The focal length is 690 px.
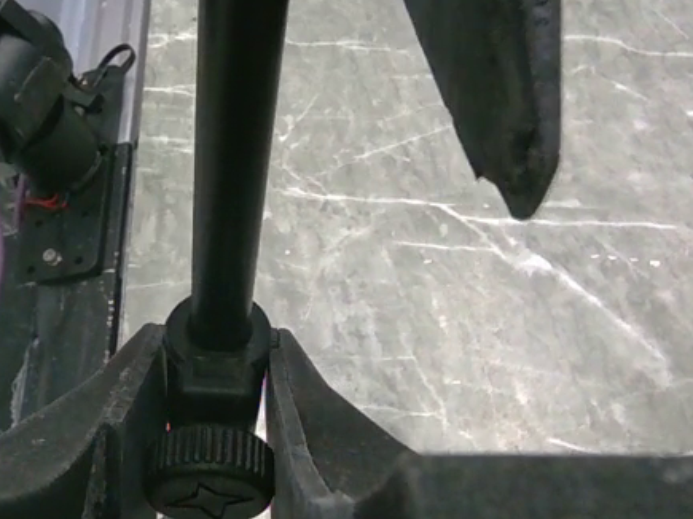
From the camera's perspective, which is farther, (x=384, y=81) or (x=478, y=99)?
(x=384, y=81)

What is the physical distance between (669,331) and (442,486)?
0.38 metres

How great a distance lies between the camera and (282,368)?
4.47 inches

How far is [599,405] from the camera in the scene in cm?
36.9

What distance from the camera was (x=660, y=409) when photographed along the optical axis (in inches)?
14.27

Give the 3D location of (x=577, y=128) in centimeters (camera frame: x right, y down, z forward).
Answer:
(13.9, -8.1, 44.8)

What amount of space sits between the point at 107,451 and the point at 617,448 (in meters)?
0.33

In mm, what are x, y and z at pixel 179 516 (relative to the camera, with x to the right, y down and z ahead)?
(-28, 43, 113)

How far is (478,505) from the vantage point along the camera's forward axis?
0.112 ft

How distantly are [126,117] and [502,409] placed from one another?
1.180ft

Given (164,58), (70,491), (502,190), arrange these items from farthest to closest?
(164,58), (502,190), (70,491)

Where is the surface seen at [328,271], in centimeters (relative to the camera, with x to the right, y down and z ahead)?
(-1.3, 0.7, 43.8)

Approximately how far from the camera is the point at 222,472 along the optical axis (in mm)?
107

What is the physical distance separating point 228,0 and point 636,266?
1.198 ft

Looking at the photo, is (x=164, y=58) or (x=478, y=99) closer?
(x=478, y=99)

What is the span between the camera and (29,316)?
1.535ft

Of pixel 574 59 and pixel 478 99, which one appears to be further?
pixel 574 59

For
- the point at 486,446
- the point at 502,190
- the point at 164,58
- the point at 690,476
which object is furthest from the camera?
the point at 164,58

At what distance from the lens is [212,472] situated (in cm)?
10.7

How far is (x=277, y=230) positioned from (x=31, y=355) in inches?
7.55

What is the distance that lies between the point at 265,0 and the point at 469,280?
1.149ft

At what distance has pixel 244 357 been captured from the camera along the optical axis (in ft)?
0.39

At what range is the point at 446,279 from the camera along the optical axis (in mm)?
419
